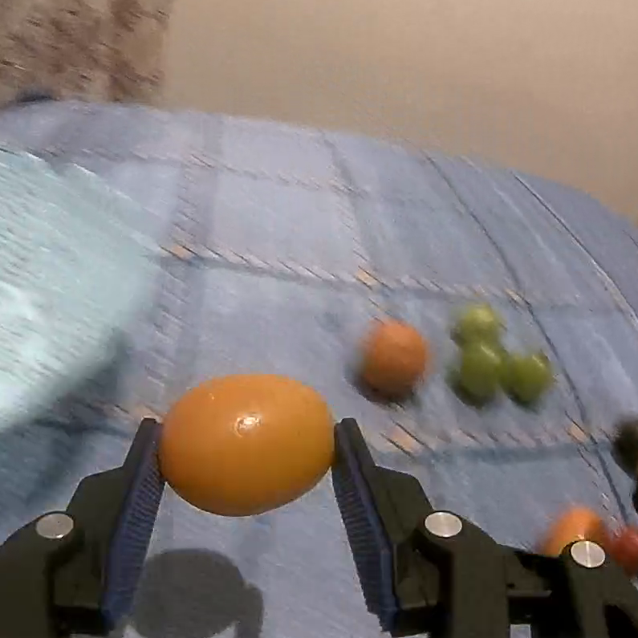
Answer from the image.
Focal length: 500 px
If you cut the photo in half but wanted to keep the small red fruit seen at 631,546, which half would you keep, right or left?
Right

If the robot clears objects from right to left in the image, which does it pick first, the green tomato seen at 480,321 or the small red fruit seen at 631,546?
The small red fruit

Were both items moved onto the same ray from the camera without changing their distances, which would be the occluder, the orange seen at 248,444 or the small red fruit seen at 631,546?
The orange

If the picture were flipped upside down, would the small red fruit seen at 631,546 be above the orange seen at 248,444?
Yes

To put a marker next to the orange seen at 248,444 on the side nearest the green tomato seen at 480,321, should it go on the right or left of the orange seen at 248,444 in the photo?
Right

